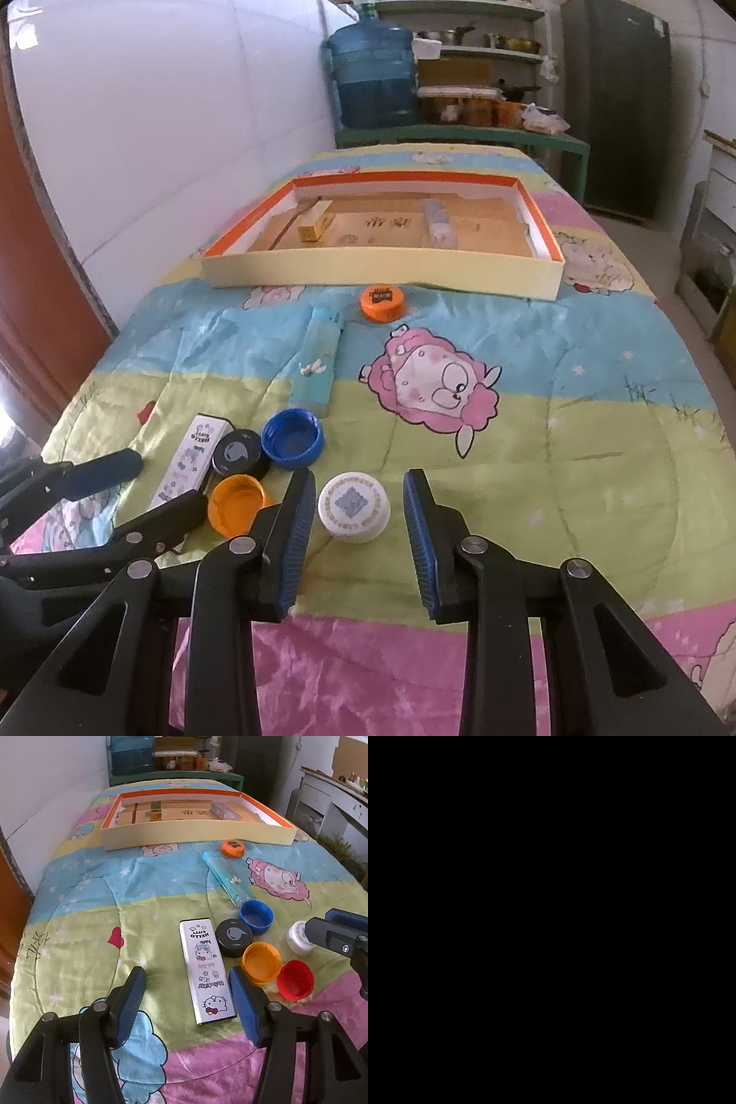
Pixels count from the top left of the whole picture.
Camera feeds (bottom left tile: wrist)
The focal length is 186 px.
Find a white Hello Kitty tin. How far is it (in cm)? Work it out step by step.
Pixel: (205, 968)
Opposite edges: (187, 973), (224, 965)
Size in pixels = √((224 − 187)² + (973 − 965)²) = 38 px
True size ≈ 2.5 cm
Depth = focal length × true size / size in pixels = 186 × 2.5 / 38 = 12.2 cm
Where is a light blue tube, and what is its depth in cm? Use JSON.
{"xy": [227, 879], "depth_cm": 17.6}
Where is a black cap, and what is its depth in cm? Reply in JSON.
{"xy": [233, 936], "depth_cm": 13.5}
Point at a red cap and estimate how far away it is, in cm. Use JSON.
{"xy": [295, 980], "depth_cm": 11.9}
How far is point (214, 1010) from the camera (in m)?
0.10
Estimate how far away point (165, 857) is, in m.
0.21
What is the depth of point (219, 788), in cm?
52.6
